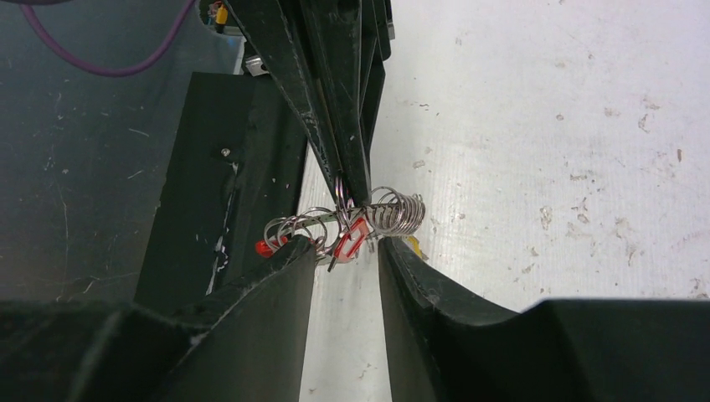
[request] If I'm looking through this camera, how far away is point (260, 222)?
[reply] 34.1cm.
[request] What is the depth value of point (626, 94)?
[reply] 35.1cm.
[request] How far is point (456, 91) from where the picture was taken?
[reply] 36.3cm.
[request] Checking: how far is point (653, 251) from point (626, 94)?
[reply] 15.3cm.
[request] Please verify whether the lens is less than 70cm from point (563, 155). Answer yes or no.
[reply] Yes.
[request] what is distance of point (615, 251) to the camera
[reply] 31.4cm.
